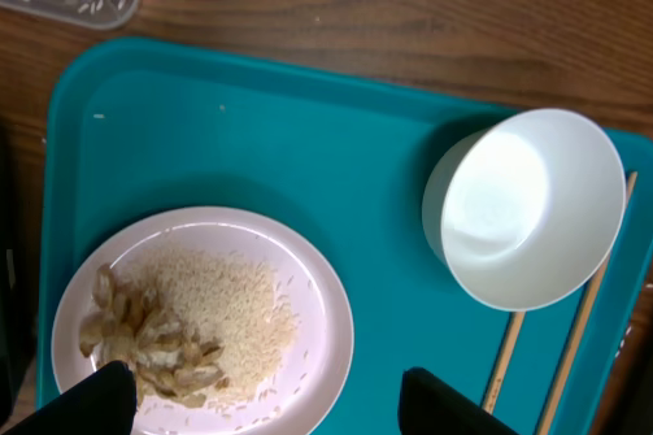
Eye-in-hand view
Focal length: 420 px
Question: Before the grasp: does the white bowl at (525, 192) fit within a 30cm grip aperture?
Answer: Yep.

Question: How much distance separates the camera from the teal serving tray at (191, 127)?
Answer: 24.8cm.

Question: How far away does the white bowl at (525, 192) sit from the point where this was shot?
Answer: 28.5cm.

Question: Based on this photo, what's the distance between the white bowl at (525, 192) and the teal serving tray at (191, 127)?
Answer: 22.5cm.

